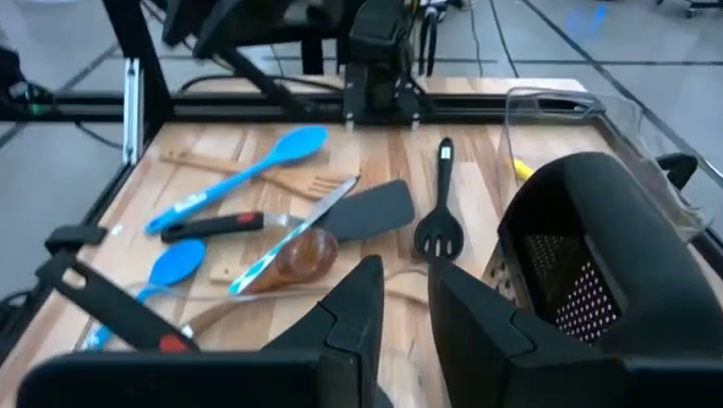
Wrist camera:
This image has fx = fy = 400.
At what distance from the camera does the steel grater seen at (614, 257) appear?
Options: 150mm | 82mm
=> 150mm
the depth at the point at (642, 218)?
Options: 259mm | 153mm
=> 153mm
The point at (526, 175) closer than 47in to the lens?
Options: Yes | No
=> Yes
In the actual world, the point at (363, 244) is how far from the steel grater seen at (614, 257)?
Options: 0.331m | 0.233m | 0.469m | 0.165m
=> 0.331m
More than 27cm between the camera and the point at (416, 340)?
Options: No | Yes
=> Yes
